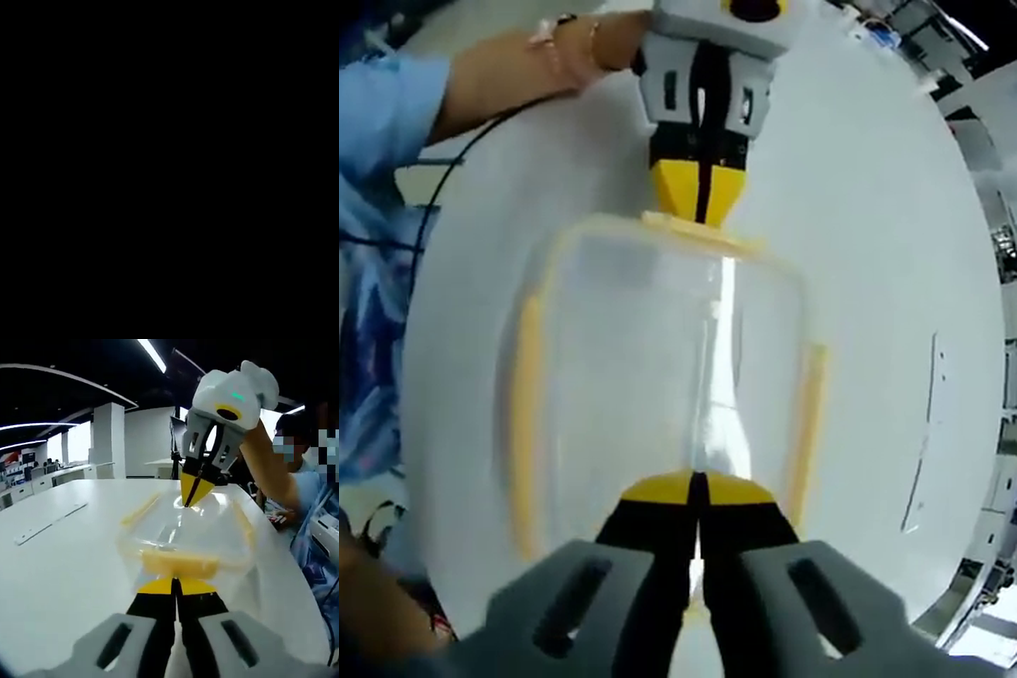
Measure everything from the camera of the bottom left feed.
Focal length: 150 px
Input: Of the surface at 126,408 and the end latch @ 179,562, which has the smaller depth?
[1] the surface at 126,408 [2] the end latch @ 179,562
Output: [2] the end latch @ 179,562
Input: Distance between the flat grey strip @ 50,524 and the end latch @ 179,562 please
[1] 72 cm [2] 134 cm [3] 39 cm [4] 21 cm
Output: [3] 39 cm
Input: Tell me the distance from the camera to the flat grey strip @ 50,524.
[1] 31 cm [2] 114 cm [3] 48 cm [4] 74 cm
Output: [1] 31 cm
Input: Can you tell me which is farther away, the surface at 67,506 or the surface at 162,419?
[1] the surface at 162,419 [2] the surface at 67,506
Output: [1] the surface at 162,419
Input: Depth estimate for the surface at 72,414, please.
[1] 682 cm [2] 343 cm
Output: [2] 343 cm
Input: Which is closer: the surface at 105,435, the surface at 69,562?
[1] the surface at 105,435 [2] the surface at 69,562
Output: [2] the surface at 69,562
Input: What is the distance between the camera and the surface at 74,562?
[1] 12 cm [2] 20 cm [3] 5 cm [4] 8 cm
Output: [2] 20 cm
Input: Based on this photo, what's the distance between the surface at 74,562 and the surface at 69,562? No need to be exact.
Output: 1 cm
